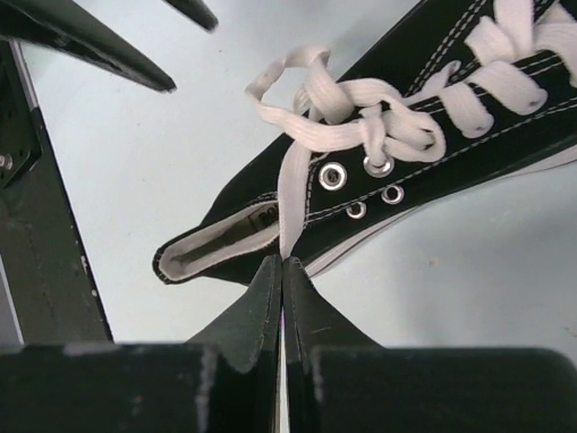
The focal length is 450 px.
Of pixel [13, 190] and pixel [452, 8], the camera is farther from pixel [13, 190].
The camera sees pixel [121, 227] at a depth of 12.9 inches.
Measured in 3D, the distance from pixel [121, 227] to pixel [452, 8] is 10.3 inches.
